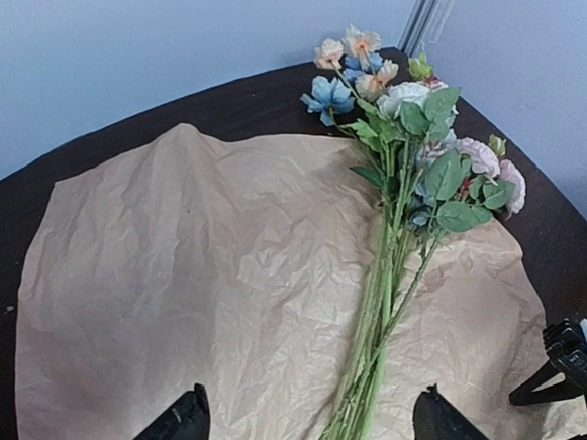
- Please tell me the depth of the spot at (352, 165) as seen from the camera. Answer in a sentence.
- I'd say 397 mm.
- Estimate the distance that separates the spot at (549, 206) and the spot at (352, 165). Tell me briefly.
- Somewhere around 340 mm.
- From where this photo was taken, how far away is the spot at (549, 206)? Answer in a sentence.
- Its depth is about 434 mm.
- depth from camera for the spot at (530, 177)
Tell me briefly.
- About 466 mm.
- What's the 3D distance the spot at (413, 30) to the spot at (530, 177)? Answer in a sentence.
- That's roughly 399 mm.
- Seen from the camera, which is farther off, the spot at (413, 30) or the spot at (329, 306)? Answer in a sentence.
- The spot at (413, 30) is the more distant one.
